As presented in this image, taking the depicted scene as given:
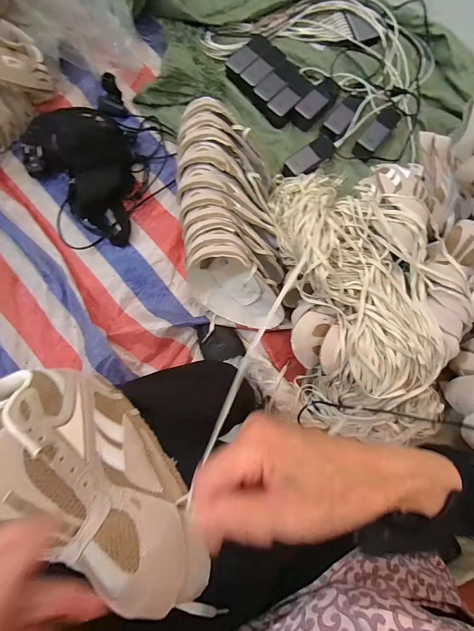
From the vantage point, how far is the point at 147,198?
781 mm

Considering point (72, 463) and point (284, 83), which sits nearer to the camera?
point (72, 463)

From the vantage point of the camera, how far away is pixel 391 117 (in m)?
0.795

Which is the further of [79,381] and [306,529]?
[79,381]

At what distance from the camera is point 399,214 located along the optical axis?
0.583m

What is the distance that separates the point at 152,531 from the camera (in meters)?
0.254

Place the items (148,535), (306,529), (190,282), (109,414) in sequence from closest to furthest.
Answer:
(306,529)
(148,535)
(109,414)
(190,282)

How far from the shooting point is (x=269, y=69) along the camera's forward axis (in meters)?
0.780

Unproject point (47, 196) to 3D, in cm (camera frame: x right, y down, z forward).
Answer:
(-48.8, -30.8, 79.0)

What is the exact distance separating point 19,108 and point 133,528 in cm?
94.9

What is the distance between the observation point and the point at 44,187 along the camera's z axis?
0.788 metres

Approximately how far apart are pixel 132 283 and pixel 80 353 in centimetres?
20.2

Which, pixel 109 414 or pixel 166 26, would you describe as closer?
pixel 109 414

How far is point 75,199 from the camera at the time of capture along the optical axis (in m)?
0.718

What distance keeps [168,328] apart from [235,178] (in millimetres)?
363

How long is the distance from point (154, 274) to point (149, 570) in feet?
2.004

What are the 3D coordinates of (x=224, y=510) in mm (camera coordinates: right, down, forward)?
(-8, 117, 188)

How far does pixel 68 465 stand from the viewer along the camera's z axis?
0.844 ft

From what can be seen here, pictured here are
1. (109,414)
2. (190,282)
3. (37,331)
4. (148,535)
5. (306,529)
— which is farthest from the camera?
(37,331)

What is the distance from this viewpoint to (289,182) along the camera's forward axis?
74.9 centimetres

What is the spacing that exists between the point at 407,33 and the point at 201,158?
686 millimetres

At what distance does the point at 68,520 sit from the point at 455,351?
62.6cm

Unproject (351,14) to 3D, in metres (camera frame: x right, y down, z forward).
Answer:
(0.301, -0.795, 0.818)
